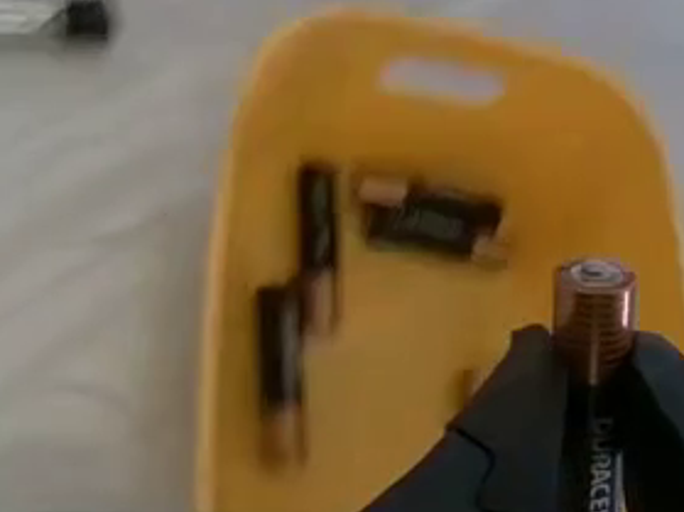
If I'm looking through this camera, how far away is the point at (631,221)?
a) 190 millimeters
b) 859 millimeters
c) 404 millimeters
a) 190 millimeters
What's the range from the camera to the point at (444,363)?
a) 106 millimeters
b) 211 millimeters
b) 211 millimeters
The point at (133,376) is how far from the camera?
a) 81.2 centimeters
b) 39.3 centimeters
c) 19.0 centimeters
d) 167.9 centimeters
c) 19.0 centimeters
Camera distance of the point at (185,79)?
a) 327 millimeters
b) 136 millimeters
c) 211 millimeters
c) 211 millimeters
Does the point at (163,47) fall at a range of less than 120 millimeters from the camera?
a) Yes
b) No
b) No
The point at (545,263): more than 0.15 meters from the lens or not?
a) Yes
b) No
a) Yes
